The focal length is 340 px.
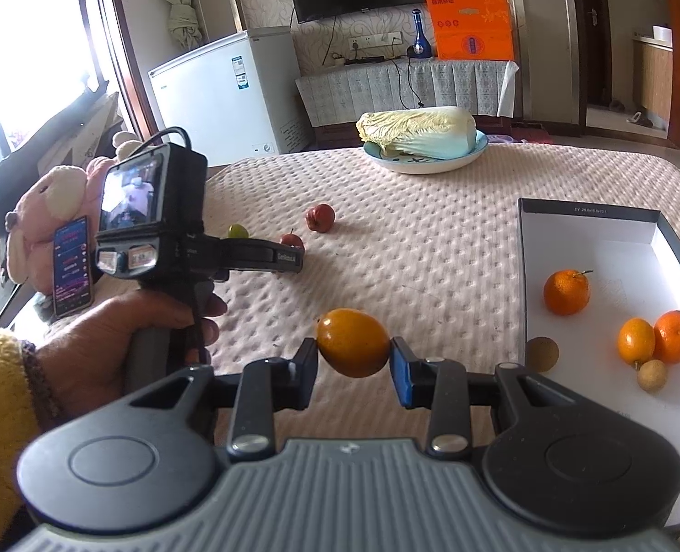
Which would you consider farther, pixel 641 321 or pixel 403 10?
pixel 403 10

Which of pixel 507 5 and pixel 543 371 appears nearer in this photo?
pixel 543 371

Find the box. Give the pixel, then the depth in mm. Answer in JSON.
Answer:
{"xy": [588, 228], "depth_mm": 279}

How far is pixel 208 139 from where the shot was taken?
6.283 feet

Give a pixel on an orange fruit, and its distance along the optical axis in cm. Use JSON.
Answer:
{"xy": [353, 342], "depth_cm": 13.4}

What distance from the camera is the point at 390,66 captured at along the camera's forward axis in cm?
152.3

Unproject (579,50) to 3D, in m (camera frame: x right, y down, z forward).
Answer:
(1.435, -1.342, 1.311)

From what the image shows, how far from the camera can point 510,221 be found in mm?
345

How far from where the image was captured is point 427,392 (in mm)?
96

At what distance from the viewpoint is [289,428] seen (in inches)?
8.52

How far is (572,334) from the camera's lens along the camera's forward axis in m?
0.211

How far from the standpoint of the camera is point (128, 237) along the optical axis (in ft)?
0.584

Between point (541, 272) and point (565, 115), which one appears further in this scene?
point (565, 115)

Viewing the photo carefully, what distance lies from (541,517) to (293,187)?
539 mm

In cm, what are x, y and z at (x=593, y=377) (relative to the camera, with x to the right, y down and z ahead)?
(17.4, 7.2, 17.9)

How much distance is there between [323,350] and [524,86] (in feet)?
7.205

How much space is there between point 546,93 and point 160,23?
106.51 inches

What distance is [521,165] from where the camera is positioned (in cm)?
44.9

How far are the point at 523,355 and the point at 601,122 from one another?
2731 millimetres
